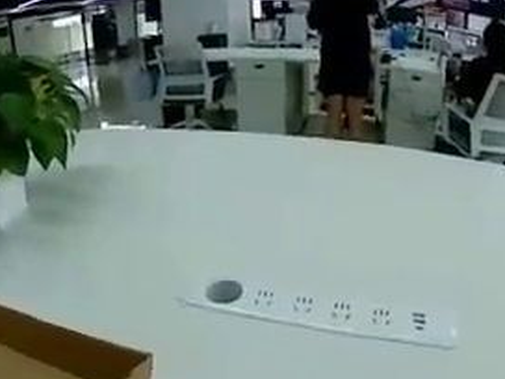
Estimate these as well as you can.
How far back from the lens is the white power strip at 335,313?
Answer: Looks like 392 mm.
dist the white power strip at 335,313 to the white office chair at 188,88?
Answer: My estimate is 3064 mm.
